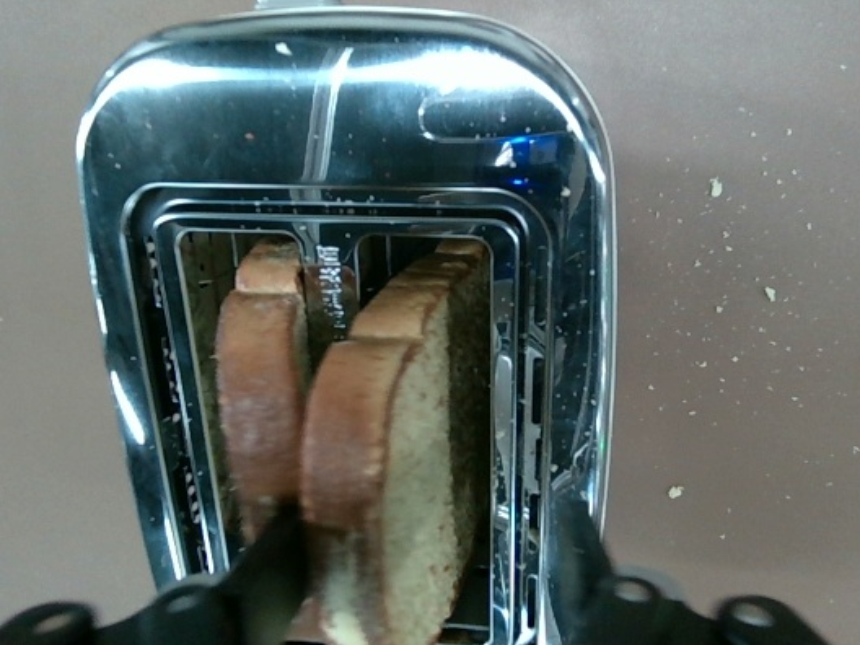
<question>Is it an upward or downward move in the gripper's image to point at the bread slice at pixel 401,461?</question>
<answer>up</answer>
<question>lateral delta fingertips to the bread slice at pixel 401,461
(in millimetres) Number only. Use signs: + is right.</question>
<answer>-5</answer>
